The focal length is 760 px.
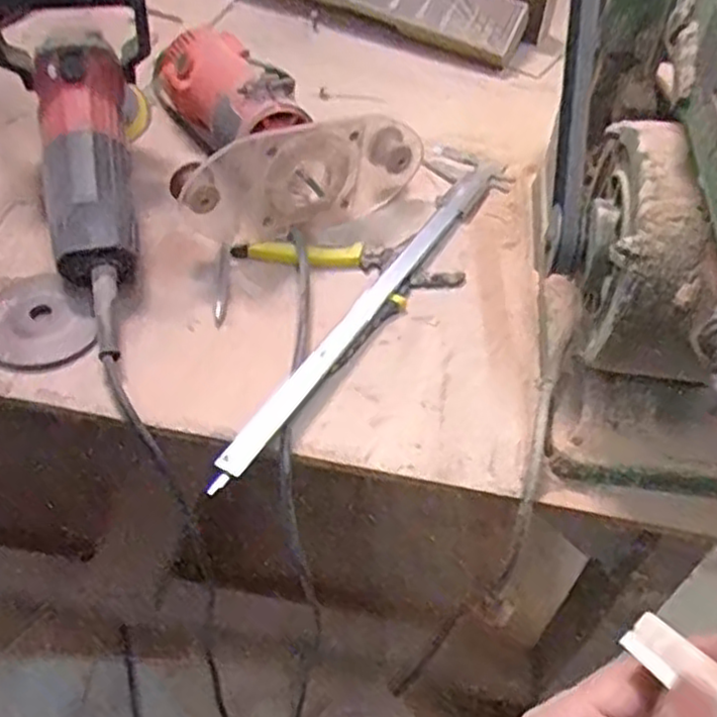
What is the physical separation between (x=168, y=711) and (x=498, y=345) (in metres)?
0.775

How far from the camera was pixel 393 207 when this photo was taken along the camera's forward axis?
0.644 metres

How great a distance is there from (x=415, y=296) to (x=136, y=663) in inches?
30.60

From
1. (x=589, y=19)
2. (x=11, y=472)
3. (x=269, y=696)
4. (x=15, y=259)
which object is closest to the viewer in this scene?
(x=589, y=19)

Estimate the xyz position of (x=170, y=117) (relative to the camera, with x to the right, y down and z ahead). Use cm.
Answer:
(-18.1, -23.2, 73.6)

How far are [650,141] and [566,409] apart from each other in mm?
170

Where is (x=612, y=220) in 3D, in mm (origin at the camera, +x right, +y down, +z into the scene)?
(140, -76, 420)

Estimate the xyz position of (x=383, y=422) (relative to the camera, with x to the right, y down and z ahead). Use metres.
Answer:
(0.016, 0.042, 0.499)

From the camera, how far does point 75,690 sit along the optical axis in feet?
3.456

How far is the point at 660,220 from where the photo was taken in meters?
0.379

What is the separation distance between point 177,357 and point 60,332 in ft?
0.291

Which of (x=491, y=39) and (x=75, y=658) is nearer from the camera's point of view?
(x=491, y=39)

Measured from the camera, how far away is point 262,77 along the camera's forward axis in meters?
0.591

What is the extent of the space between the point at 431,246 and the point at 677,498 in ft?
0.837

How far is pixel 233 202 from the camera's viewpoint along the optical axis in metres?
0.580

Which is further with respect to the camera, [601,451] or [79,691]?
[79,691]

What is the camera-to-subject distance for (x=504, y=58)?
0.762 m

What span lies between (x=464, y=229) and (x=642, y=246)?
0.813 feet

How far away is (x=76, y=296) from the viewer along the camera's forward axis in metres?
0.544

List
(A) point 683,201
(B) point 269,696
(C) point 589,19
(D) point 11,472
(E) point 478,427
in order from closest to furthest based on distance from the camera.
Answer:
(A) point 683,201, (C) point 589,19, (E) point 478,427, (B) point 269,696, (D) point 11,472

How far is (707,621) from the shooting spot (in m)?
1.087

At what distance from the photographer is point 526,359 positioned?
0.539 meters

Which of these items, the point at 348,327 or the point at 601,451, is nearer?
the point at 601,451
